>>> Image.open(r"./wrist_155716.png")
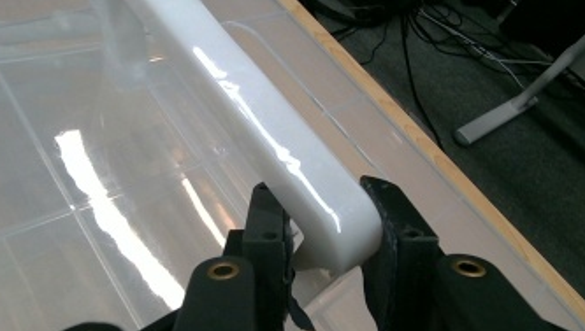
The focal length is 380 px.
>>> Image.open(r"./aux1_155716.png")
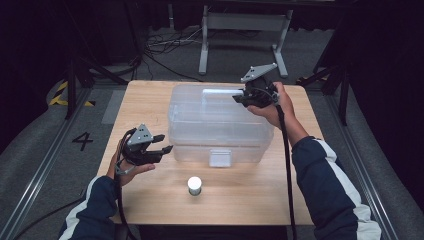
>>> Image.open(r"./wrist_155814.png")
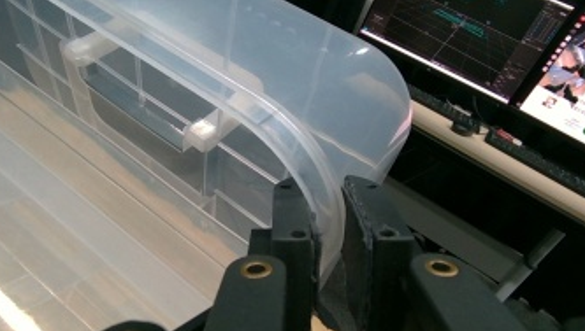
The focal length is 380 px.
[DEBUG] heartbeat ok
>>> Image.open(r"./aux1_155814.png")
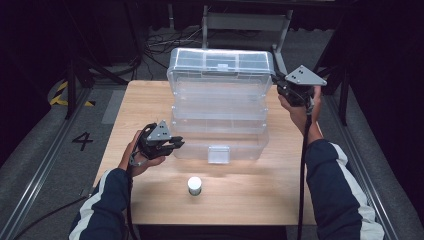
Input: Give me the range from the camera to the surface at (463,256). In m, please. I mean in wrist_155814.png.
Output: about 1.550m
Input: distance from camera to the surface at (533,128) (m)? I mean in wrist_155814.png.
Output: about 1.409m
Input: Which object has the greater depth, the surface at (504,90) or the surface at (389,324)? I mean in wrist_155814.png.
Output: the surface at (504,90)
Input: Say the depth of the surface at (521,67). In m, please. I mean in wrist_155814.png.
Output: about 1.344m
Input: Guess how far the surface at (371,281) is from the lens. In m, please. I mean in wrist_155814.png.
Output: about 0.078m
